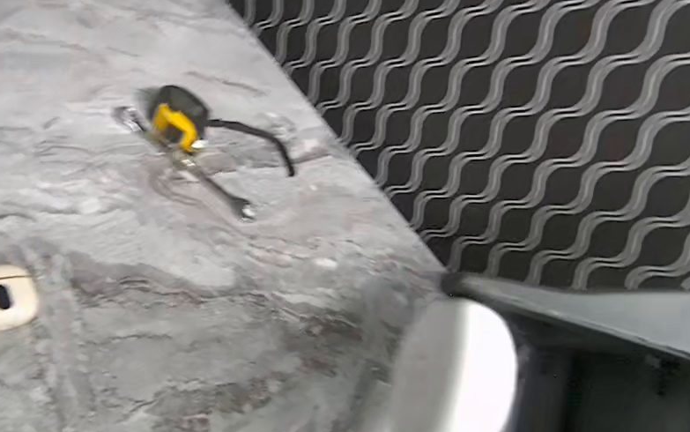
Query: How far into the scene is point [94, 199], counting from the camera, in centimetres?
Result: Around 53.3 centimetres.
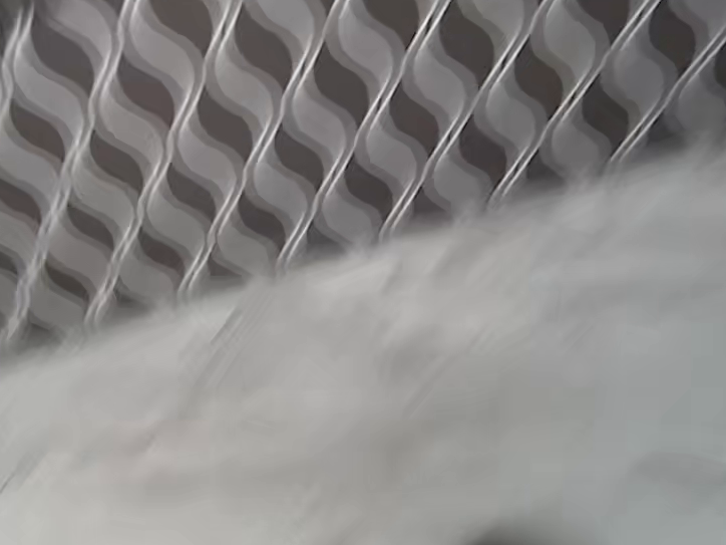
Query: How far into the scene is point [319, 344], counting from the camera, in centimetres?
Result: Around 44.5 centimetres.
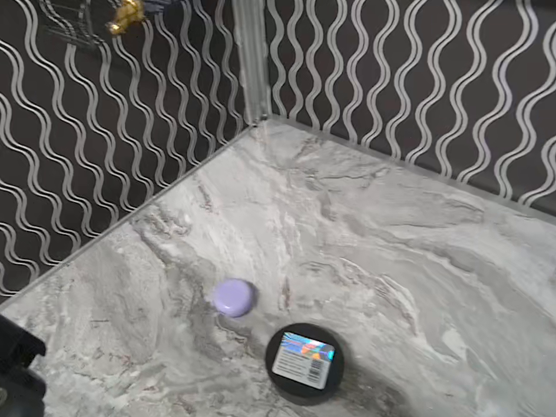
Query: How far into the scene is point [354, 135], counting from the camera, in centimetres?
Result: Around 76.9 centimetres.
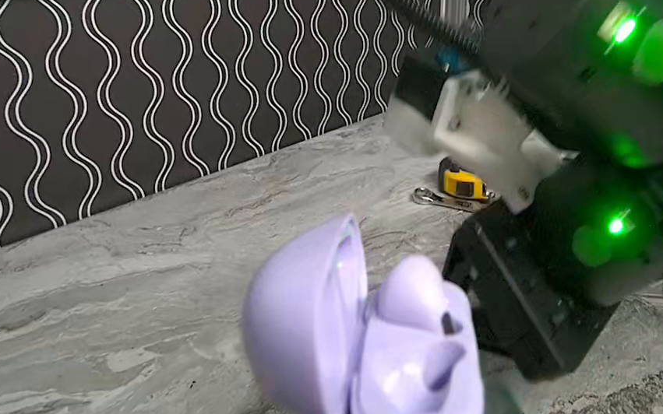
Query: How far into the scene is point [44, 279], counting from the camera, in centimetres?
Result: Around 52.8 centimetres.
